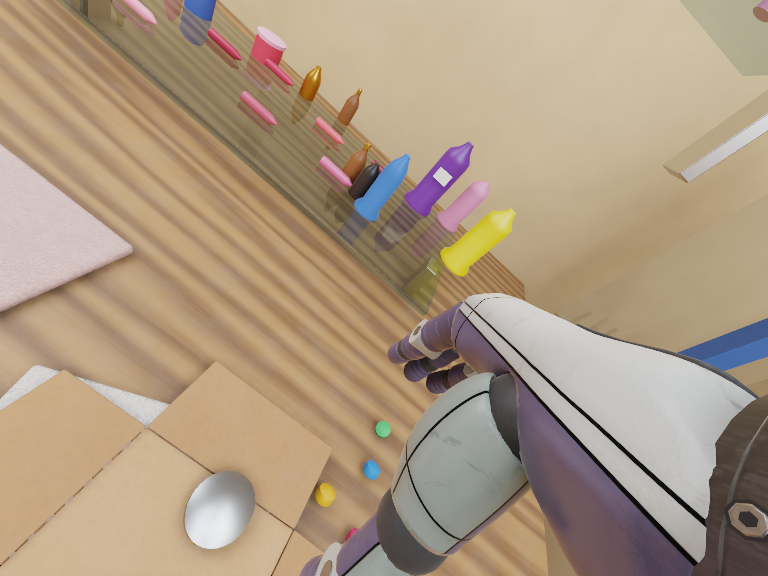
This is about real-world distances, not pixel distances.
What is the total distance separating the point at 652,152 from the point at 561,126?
0.311 m

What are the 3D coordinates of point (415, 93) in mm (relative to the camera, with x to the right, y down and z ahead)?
(121, -748, 1198)

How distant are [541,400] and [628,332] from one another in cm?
93.7

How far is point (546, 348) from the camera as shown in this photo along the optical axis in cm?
7.3

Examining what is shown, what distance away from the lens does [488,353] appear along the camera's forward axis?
0.092m

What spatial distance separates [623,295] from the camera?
0.886 m

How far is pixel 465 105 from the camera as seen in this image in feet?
3.828

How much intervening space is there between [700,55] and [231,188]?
1.363 metres

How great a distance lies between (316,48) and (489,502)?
1.548 m

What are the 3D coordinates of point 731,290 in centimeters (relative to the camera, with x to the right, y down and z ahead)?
(73.3, 0.5, 65.7)

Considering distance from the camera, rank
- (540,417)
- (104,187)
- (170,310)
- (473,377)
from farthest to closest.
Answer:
(104,187) > (170,310) > (473,377) > (540,417)

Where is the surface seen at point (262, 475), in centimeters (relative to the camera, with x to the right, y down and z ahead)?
(-14.4, 22.2, 36.9)

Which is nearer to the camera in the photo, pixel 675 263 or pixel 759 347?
pixel 759 347

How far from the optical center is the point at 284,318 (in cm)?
53.1

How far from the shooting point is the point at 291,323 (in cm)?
53.4

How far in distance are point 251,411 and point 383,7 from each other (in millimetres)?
1346

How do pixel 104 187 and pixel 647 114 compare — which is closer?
pixel 104 187

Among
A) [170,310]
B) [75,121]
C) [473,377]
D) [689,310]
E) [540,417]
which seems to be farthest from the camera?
[689,310]

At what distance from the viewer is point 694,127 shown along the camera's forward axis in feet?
3.286

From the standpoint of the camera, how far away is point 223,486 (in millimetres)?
330

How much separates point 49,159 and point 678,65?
5.047 ft

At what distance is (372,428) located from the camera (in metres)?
0.510

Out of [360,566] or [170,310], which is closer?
[360,566]
